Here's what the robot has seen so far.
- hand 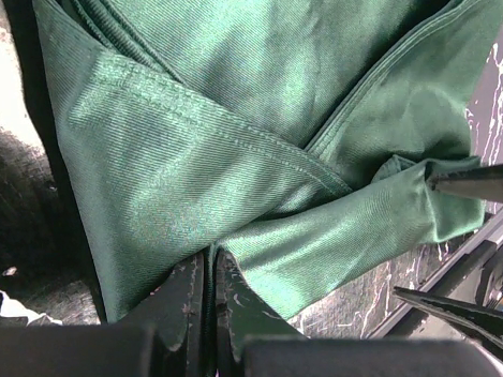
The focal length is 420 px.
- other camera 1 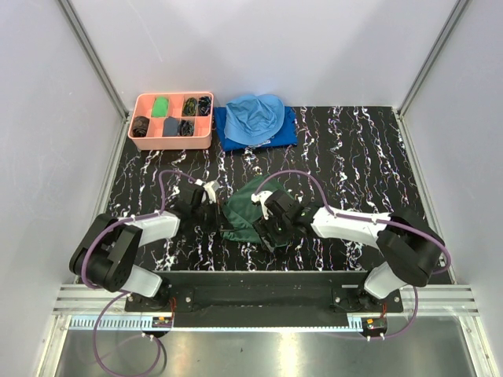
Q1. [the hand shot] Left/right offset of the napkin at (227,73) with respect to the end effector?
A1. right 0.005 m

